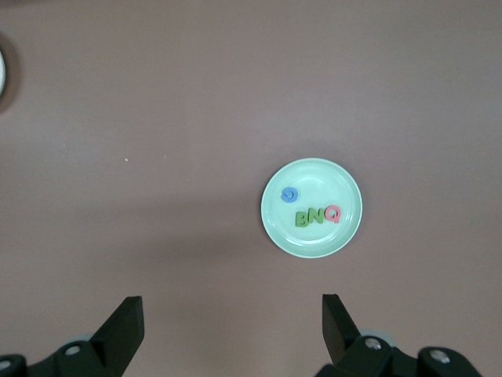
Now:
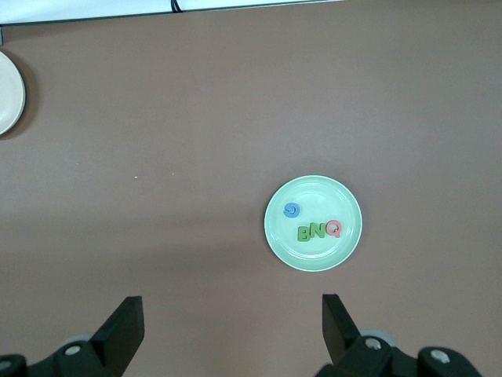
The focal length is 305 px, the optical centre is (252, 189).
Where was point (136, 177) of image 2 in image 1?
[126, 160]
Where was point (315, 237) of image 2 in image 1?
[314, 223]
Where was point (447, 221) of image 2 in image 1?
[449, 206]
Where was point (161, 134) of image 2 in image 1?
[152, 115]
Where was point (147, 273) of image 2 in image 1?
[139, 260]
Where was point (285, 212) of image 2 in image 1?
[283, 197]
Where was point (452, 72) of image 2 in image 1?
[460, 50]
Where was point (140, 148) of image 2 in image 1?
[131, 130]
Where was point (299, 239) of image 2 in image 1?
[297, 224]
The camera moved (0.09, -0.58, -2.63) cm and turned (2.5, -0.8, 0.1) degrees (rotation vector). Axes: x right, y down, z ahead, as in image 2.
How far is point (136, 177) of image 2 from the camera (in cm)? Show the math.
Match in image 1: (126, 160)
Lens distortion: small
With the camera's turn undone = (126, 160) rotated by (-2.5, 0.8, -0.1) degrees = (131, 174)
Disparity in x = 131 − 136 = -5 px, too small to triangulate
Estimated depth ≈ 65.3 cm
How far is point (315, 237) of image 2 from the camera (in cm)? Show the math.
Match in image 1: (314, 223)
Lens distortion: small
With the camera's turn undone = (314, 223) rotated by (-2.5, 0.8, -0.1) degrees = (319, 237)
Disparity in x = 319 − 315 = 4 px, too small to triangulate
Estimated depth ≈ 63.4 cm
